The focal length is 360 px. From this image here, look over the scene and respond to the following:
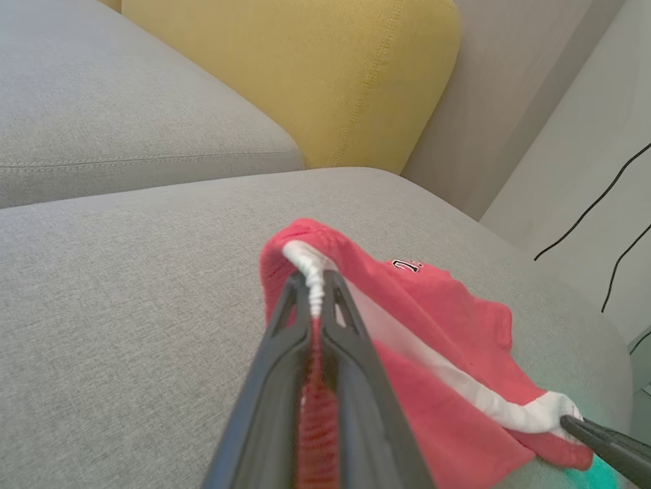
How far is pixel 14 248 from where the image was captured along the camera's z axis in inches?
9.35

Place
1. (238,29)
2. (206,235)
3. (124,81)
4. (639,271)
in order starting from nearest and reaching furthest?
1. (206,235)
2. (124,81)
3. (238,29)
4. (639,271)

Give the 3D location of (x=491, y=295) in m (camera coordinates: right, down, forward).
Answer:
(0.191, 0.058, 0.416)

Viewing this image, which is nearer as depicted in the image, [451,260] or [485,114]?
[451,260]

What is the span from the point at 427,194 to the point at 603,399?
0.382 meters

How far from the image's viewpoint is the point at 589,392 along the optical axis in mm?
347

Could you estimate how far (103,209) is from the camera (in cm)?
30.5

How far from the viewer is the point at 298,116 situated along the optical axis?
739 millimetres

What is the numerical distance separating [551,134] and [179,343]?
1.082 m

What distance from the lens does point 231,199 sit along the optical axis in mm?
381

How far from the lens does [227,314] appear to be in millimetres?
248

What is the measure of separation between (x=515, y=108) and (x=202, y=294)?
80.8cm

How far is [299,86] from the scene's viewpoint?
0.721 meters

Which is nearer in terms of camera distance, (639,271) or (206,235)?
(206,235)

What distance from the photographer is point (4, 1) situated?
0.747m

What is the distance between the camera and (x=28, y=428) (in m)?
0.155

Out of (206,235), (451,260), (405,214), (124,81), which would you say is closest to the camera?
(206,235)

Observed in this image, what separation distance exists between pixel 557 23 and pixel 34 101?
2.993 feet

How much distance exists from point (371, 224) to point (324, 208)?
0.200 ft

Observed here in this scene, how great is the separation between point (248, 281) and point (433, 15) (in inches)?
26.15

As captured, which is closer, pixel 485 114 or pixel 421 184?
pixel 485 114

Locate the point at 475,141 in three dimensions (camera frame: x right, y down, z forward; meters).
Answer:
(0.351, -0.240, 0.852)

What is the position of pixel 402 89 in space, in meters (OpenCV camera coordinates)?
(0.161, -0.325, 0.762)
